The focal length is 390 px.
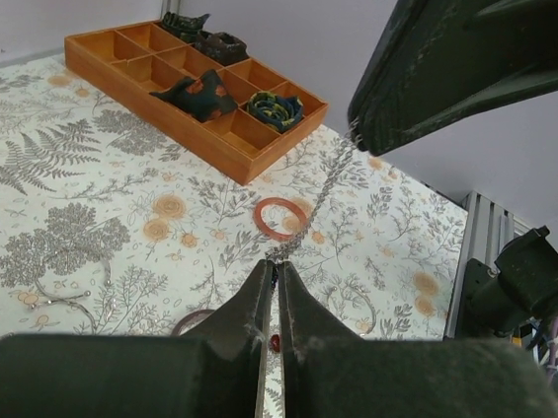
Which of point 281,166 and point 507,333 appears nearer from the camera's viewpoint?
point 507,333

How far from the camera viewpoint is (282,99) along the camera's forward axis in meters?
0.635

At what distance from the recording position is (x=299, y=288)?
0.113m

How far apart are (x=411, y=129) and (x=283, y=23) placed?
730 millimetres

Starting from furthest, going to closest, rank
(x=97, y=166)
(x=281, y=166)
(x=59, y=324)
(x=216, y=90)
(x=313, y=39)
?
1. (x=313, y=39)
2. (x=281, y=166)
3. (x=216, y=90)
4. (x=97, y=166)
5. (x=59, y=324)

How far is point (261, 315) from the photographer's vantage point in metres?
0.093

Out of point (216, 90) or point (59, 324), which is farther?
point (216, 90)

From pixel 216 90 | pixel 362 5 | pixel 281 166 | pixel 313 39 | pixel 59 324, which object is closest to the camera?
pixel 59 324

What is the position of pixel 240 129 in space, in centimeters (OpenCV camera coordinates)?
(-6.0, -12.3, 60.2)

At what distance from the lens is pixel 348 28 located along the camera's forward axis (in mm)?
702

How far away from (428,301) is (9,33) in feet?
2.342

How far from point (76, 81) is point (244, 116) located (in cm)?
26.1

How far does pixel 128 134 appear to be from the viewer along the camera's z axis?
53.9 cm

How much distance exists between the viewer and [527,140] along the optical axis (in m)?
0.671

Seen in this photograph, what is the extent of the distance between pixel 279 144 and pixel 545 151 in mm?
474

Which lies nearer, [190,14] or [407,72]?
[407,72]

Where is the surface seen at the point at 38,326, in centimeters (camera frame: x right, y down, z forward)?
(-20.9, 10.3, 32.7)

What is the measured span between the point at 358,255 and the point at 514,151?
1.296ft

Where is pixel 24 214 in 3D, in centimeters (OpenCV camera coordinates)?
(-26.7, 0.6, 39.8)

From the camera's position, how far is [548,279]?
15.87 inches

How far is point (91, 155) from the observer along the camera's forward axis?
488 mm

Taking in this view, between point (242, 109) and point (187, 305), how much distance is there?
1.050ft

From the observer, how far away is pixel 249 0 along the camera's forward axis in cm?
75.6
